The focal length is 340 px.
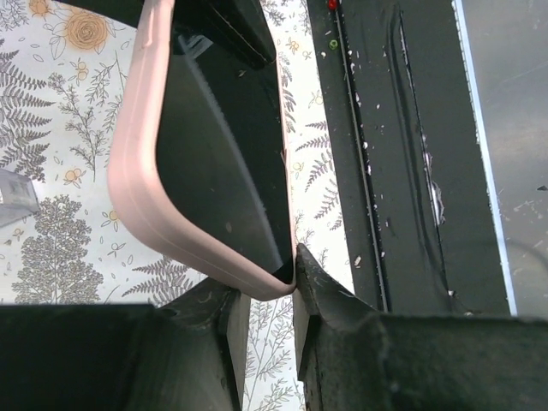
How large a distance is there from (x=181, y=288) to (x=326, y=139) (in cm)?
21.2

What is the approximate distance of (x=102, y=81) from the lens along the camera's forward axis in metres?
0.345

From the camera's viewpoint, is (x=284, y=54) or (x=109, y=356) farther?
(x=284, y=54)

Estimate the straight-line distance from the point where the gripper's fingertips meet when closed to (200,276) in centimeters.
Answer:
20.8

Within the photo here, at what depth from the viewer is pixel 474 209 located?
0.342 meters

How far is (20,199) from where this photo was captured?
12.26 inches

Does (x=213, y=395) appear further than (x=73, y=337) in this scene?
Yes

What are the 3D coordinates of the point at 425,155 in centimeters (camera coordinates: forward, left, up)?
(34.2, -15.5, 5.5)

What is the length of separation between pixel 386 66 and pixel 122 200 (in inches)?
13.80

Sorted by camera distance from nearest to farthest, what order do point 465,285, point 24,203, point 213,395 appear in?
point 213,395 → point 24,203 → point 465,285

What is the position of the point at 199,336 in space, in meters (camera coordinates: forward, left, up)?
(0.045, 0.010, -0.017)

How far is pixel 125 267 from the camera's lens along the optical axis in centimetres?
33.6

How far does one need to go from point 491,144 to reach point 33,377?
410mm

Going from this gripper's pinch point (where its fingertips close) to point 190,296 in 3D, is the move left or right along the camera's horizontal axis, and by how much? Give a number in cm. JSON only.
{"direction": "left", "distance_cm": 2.0}

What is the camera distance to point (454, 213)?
0.341 meters

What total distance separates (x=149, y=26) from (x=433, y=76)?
341 mm

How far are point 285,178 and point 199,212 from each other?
6.1 centimetres

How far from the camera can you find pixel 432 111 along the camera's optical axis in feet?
1.132

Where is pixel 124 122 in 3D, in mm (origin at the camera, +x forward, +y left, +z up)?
(74, 34, 19)

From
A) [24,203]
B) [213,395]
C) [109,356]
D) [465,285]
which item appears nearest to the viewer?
[109,356]

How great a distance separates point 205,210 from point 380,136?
30.4 cm

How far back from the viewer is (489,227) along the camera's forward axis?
342 mm

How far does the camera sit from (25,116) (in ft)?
1.121

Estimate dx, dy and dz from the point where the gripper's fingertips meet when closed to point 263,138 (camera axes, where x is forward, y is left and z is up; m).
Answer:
(-0.024, 0.003, 0.046)

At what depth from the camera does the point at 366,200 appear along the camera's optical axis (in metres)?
0.347

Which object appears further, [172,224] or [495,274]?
[495,274]

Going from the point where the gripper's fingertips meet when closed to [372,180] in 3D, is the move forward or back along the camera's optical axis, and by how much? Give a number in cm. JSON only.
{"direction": "forward", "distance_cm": 19.5}
